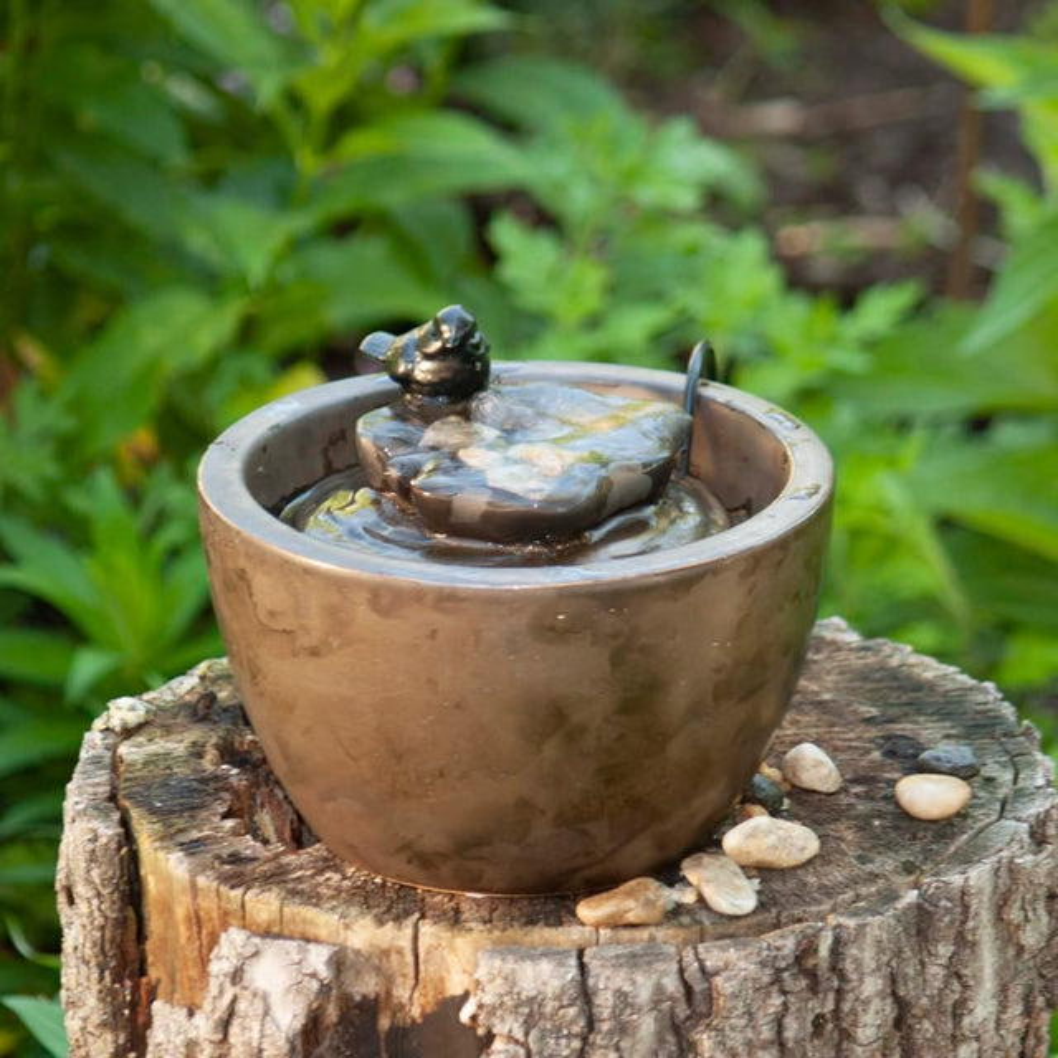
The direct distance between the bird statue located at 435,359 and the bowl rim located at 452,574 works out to 0.136 metres.
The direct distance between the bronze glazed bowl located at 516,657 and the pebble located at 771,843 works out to 0.169 metres.
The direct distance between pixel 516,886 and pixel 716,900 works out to 0.082 metres.
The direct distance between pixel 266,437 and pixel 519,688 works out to 0.196 metres.
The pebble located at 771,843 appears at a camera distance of 1.073 metres.
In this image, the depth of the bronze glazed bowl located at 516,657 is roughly 0.972 metres.
